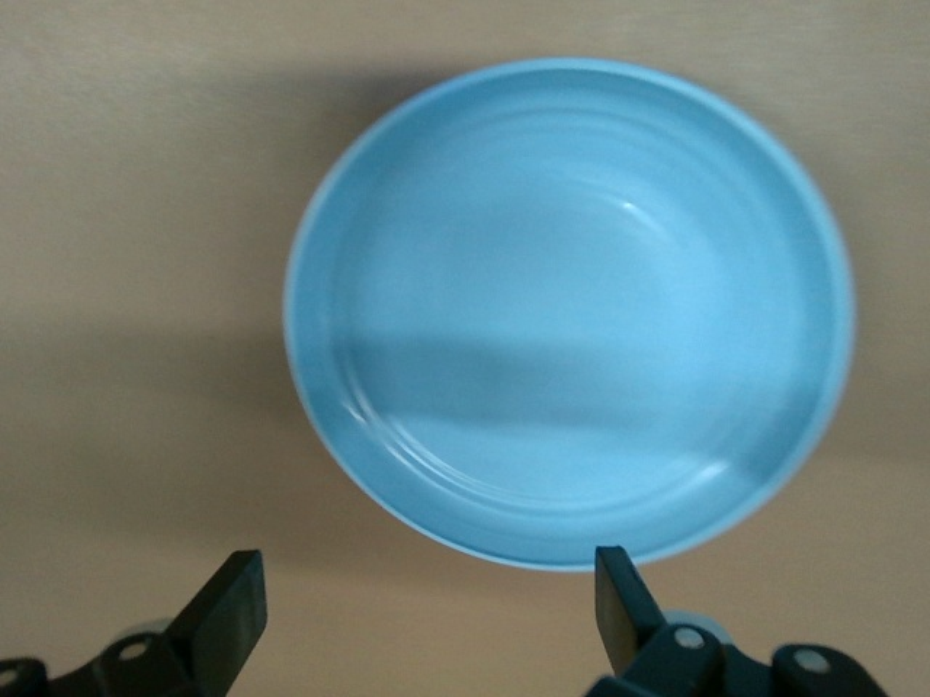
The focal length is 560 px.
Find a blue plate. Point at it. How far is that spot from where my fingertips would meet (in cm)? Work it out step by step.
Where the fingertips would meet: at (431, 555), depth ≈ 16.4 cm
Blue plate: at (570, 291), depth ≈ 21.2 cm
Ahead = object depth - fingertip depth = 21.2 - 16.4 = 4.8 cm
Right of the fingertips ≈ 4.9 cm
Down from the fingertips ≈ -8.2 cm
Distance = √(ahead² + right² + down²) = √(4.8² + 4.9² + (-8.2)²) = 10.7 cm
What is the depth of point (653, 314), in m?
0.210
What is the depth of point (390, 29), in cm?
19.1
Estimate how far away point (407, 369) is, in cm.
23.5
